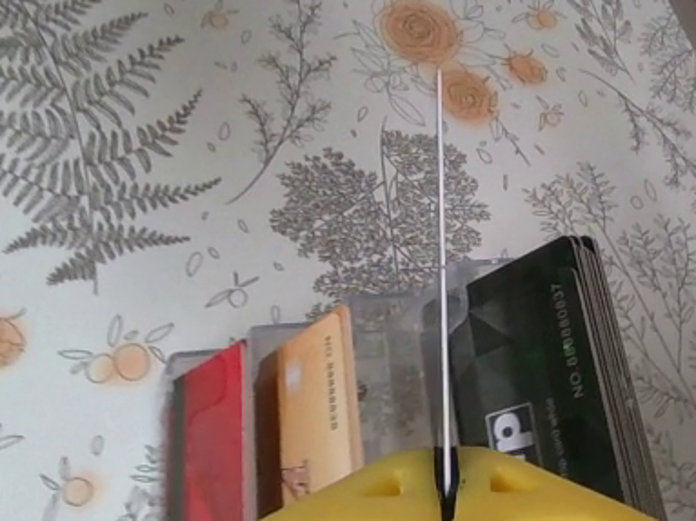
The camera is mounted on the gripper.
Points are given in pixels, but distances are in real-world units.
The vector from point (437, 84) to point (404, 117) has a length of 2.1 centimetres.
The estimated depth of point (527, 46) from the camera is 34.3 centimetres.
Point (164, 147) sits 29.1 centimetres from the camera.
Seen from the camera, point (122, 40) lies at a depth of 30.8 centimetres.
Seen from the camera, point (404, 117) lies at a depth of 31.4 centimetres.
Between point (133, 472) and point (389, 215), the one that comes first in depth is point (133, 472).
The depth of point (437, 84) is 31.4 centimetres.
